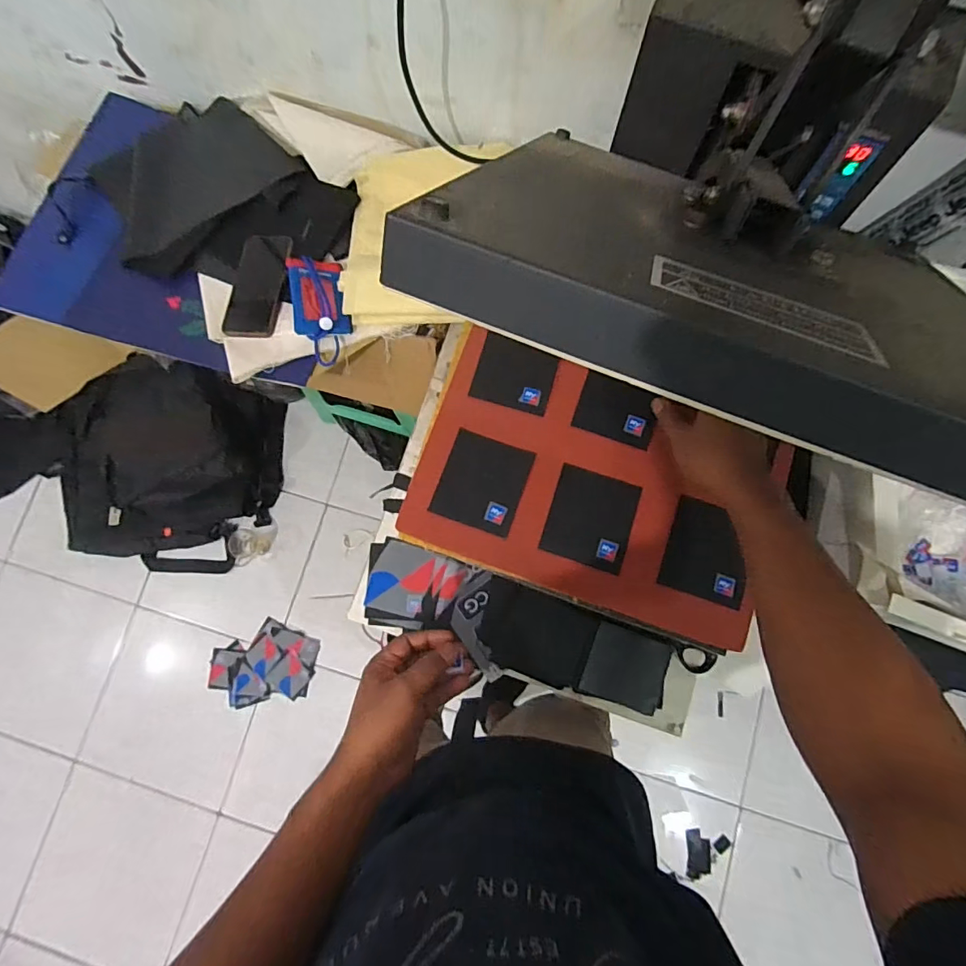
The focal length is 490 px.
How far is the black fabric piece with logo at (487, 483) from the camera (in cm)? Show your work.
Edges: (495, 440), (464, 525)
Actual span: about 9.9 cm
Span in pixels = sqrt((495 - 464)^2 + (525 - 440)^2) = 90 px
Depth = focal length * actual span / span in pixels = 490 * 9.9 / 90 = 53.9 cm
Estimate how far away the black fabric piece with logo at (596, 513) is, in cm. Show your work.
Edges: (604, 476), (577, 563)
Actual span: about 9.8 cm
Span in pixels = sqrt((604 - 577)^2 + (563 - 476)^2) = 91 px
Depth = focal length * actual span / span in pixels = 490 * 9.8 / 91 = 52.8 cm
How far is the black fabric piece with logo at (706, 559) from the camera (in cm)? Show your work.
Edges: (723, 509), (696, 597)
Actual span: about 9.7 cm
Span in pixels = sqrt((723 - 696)^2 + (597 - 509)^2) = 92 px
Depth = focal length * actual span / span in pixels = 490 * 9.7 / 92 = 51.7 cm
